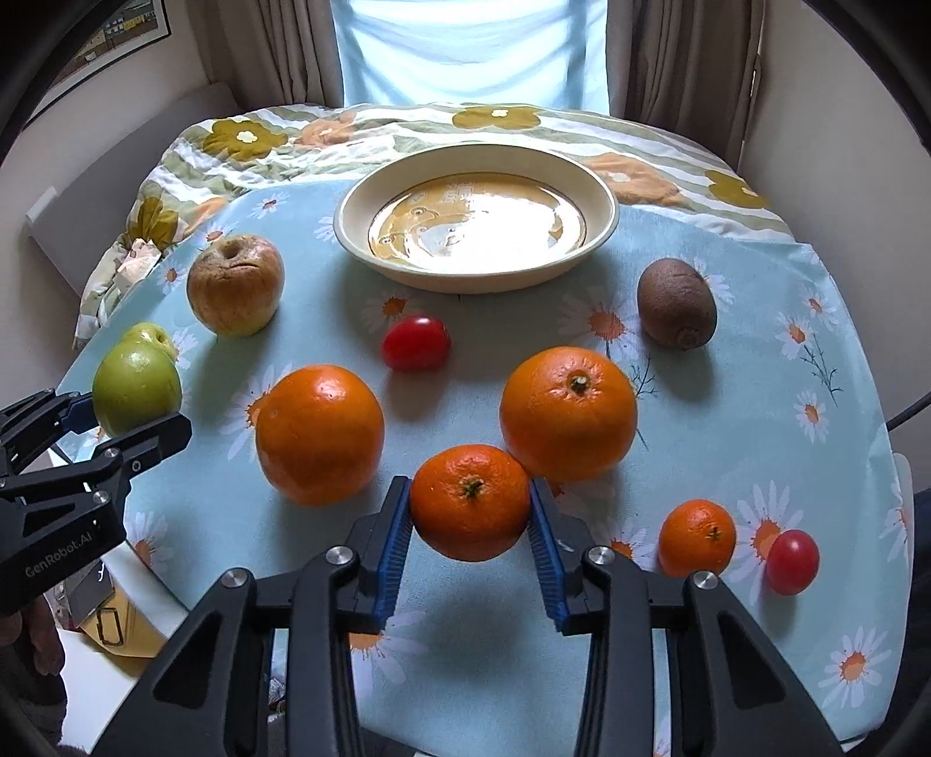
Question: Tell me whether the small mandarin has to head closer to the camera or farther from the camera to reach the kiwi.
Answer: Farther

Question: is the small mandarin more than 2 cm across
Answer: Yep

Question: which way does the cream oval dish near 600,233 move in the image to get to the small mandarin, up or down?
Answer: Down

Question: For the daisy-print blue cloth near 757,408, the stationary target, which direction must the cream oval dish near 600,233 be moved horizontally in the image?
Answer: Right

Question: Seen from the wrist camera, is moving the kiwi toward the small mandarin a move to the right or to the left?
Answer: Left

